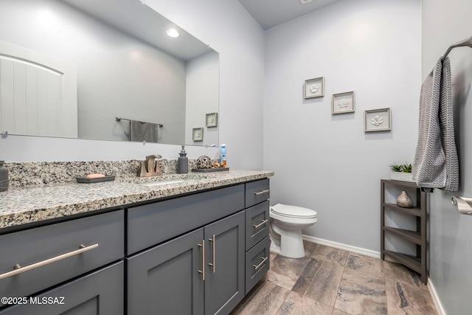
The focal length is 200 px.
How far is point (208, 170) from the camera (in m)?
1.604
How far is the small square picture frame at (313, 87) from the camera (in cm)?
229.5
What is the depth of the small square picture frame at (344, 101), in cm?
213.5
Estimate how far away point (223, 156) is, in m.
1.836
